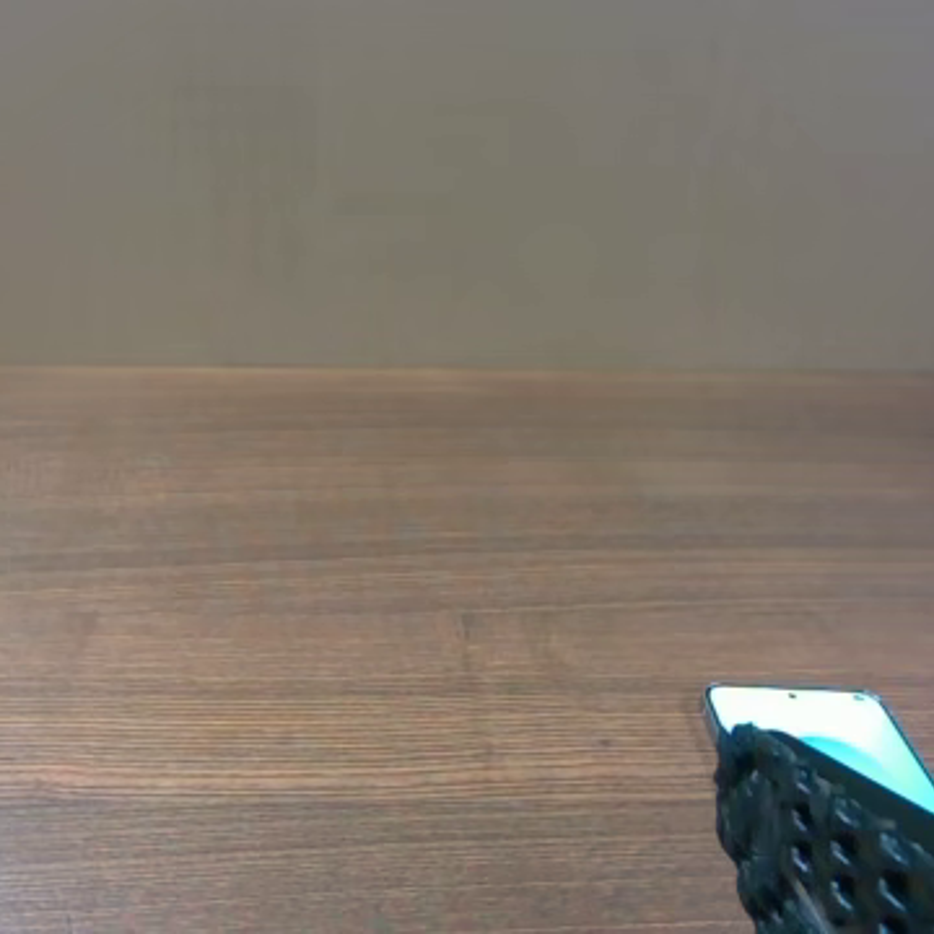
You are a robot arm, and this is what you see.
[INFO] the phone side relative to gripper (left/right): Right
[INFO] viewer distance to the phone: 33 cm
